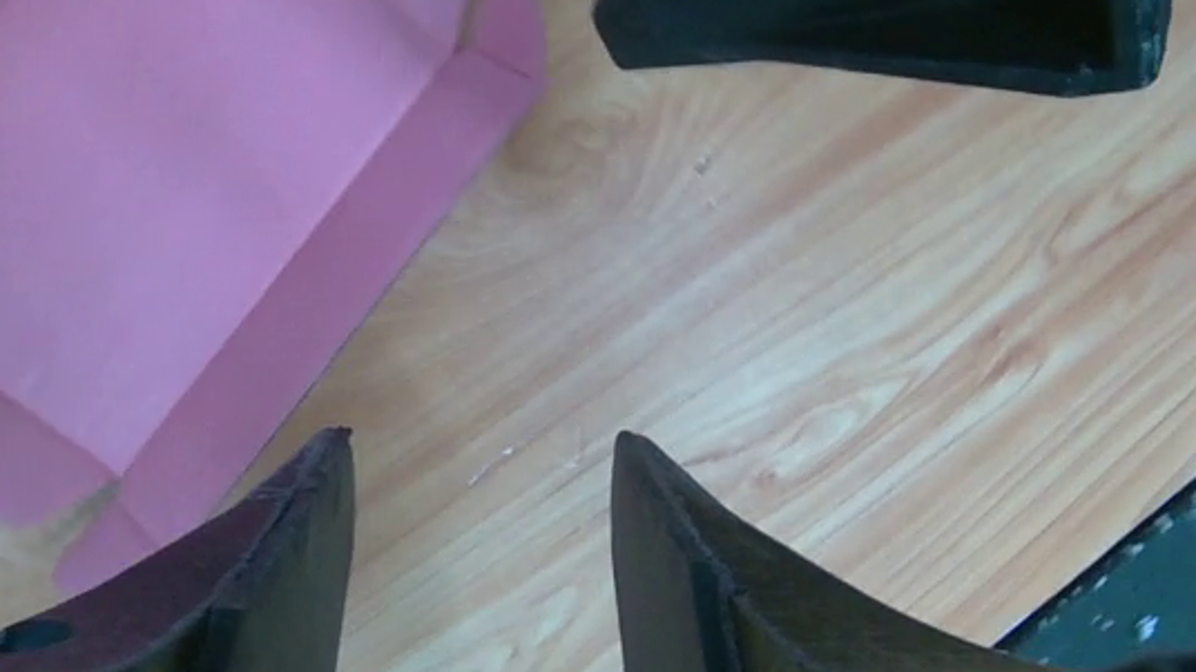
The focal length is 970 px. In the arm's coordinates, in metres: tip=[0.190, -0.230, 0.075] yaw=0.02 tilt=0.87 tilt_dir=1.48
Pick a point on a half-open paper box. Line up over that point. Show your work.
Half-open paper box: at (61, 61)
Where the gripper would land: (439, 407)
Error right in the image ≈ -0.080 m
Error up in the image ≈ 0.072 m
Image right, in the arm's axes = (cos(yaw), sin(yaw)) = (cos(0.02), sin(0.02)) = (1.000, 0.020)
Image up, in the arm's axes = (-sin(yaw), cos(yaw)) = (-0.020, 1.000)
Move = error right × image right + error up × image up = -0.080 × (1.000, 0.020) + 0.072 × (-0.020, 1.000) = (-0.081, 0.070) m
Goal = tip + move = (0.190, -0.230) + (-0.081, 0.070) = (0.109, -0.160) m
Length of the move = √((-0.081)² + 0.070²) = 0.107 m
Lined up already (within 0.02 m)? 0.107 ≥ 0.02, so no
